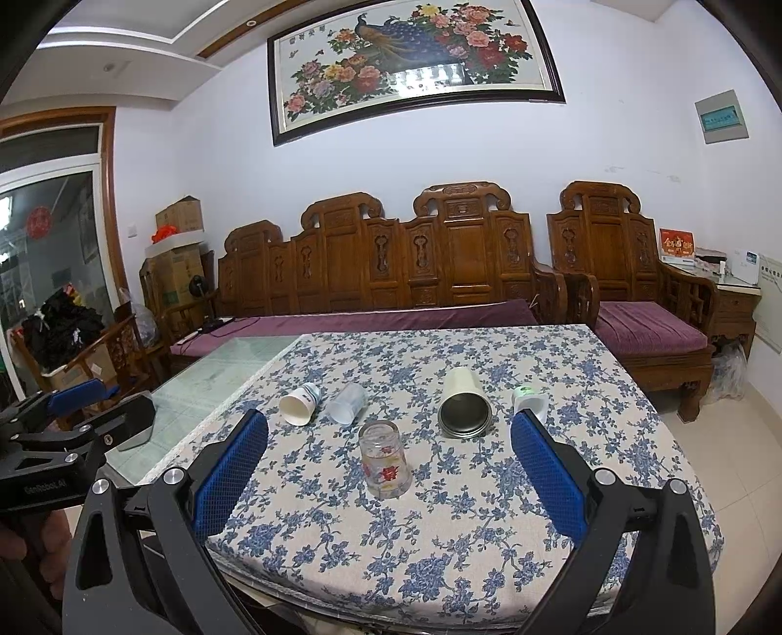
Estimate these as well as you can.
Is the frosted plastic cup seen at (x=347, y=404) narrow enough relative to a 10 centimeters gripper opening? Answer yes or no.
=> yes
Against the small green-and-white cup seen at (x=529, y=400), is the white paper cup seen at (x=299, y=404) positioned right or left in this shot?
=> left
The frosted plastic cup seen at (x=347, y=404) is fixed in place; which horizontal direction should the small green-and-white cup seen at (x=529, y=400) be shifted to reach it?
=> left
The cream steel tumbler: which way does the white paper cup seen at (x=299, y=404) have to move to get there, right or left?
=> right
